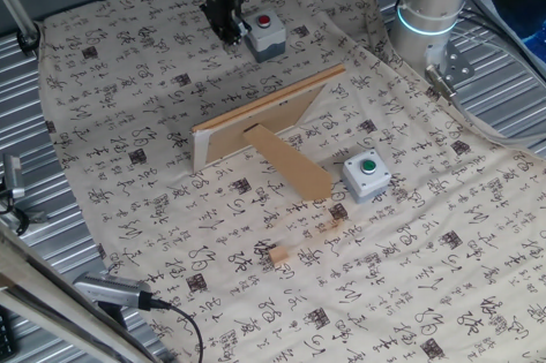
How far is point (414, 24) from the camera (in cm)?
107.4
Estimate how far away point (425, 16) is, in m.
1.044
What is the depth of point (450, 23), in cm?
107.7
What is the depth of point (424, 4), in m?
1.020
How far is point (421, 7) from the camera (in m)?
1.030
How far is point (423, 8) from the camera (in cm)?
103.1
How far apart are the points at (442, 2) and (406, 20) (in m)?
0.092
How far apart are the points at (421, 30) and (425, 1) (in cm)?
7.7
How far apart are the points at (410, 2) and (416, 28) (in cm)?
5.8
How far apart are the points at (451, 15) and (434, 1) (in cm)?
6.5
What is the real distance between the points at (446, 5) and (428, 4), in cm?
3.3
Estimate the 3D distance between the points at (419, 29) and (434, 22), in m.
0.035
